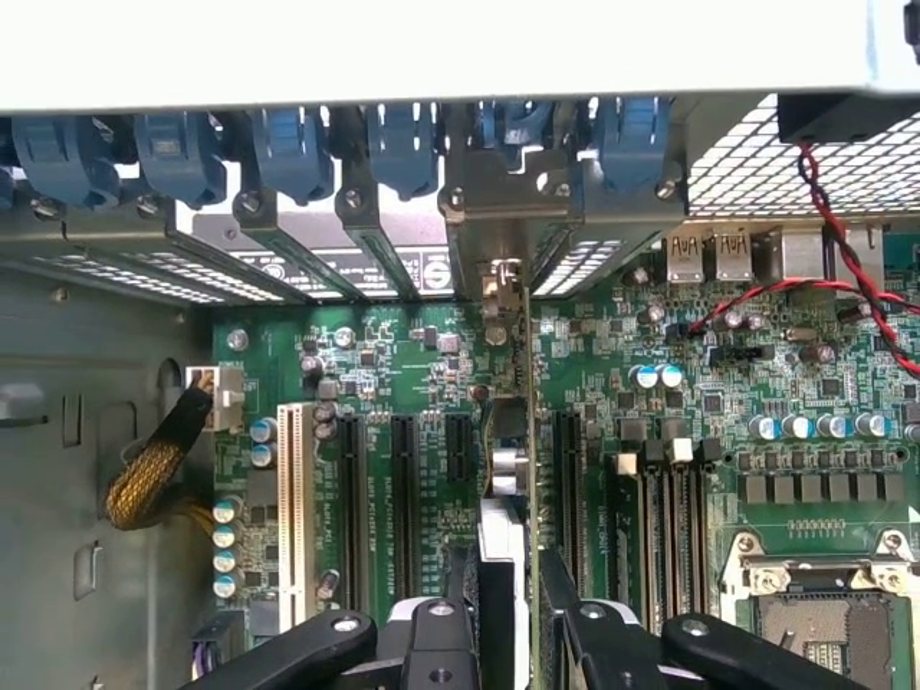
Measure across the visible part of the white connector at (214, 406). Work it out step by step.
Real size: about 2.2 cm
Edge pixels: (214, 367), (214, 430)
Size in pixels = 430 - 367 = 63 px
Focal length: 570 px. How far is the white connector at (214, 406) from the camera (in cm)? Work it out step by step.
Depth = focal length * real size / size in pixels = 570 * 2.2 / 63 = 19.9 cm
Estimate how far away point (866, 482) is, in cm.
21.0
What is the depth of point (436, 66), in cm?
6.9
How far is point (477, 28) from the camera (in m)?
0.069
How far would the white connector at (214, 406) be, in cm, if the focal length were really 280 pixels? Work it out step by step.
Depth = focal length * real size / size in pixels = 280 * 2.2 / 63 = 9.8 cm
